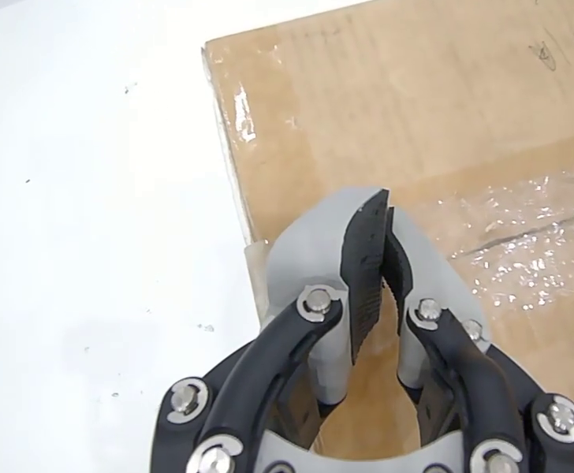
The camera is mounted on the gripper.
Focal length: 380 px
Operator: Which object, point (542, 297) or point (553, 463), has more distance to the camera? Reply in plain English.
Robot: Given point (542, 297) and point (553, 463), the farther one from the lens is point (542, 297).
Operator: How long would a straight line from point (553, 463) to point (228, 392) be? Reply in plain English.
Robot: A straight line from point (553, 463) to point (228, 392) would be 5.9cm long.
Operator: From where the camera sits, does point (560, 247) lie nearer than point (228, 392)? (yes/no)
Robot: no
